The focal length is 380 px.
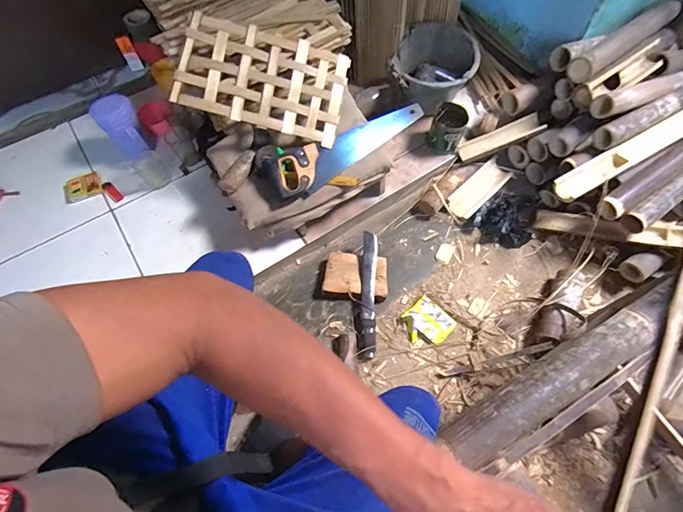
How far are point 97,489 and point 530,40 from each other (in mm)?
1441

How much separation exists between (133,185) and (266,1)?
2.063ft

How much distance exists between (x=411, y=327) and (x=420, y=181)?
43.9 cm

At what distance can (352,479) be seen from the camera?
499 mm

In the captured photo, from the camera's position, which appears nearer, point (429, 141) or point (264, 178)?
point (264, 178)

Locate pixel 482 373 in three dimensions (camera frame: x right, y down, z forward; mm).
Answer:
(343, 284, 914)

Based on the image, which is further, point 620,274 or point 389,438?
point 620,274

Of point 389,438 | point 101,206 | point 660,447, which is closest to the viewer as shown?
point 389,438

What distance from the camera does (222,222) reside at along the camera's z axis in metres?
1.08

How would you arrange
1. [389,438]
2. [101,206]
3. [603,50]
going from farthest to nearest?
[101,206] > [603,50] > [389,438]

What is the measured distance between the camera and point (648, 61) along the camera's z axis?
101.2cm

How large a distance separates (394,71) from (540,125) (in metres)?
0.44

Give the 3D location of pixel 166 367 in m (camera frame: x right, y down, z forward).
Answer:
(-0.113, 0.072, 0.255)

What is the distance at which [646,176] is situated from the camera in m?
0.91

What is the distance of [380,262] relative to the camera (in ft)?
3.36

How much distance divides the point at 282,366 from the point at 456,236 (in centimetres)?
89.8

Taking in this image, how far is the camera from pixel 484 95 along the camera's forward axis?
1194 millimetres

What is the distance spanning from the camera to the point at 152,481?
1.443 ft

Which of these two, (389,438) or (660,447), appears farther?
(660,447)

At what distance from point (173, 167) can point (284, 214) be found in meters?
0.44

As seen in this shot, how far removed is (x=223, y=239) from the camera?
3.509 feet

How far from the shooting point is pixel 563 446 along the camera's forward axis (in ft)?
2.79

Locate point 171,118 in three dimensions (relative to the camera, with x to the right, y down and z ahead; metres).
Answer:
(-0.506, -0.413, 1.169)
